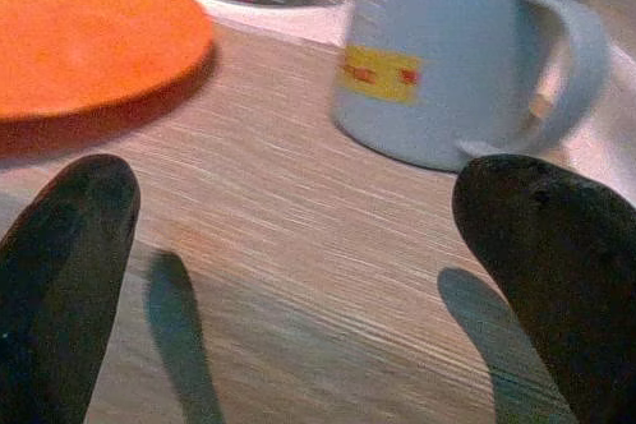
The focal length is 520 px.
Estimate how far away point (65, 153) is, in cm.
16.5
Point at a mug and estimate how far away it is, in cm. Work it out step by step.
Pixel: (455, 47)
Opposite edges: (346, 30), (606, 78)
Span in the image = √((606 - 346)² + (78 - 30)²) = 264 px
True span ≈ 8.9 cm
Distance = focal length × true span / span in the image = 520 × 8.9 / 264 = 17.5 cm
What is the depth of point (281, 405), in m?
0.134
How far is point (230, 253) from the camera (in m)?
0.134
